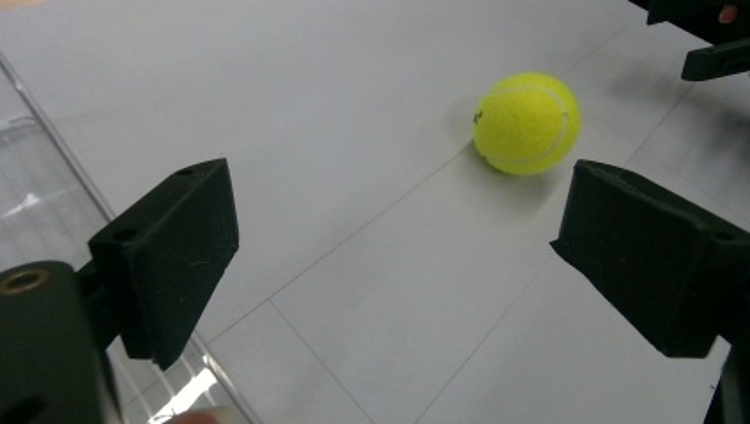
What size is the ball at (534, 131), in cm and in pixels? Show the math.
True size: about 6.4 cm
Endpoints: (490, 87), (562, 158)
Size in pixels = sqrt((562 - 490)^2 + (158 - 87)^2) = 101 px
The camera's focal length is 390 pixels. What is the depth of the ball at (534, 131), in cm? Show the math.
Depth = focal length * true size / size in pixels = 390 * 6.4 / 101 = 24.7 cm
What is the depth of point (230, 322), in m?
0.184
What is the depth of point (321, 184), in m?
0.239
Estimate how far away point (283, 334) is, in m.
0.186
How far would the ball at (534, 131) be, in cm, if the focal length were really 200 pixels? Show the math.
Depth = focal length * true size / size in pixels = 200 * 6.4 / 101 = 12.7 cm
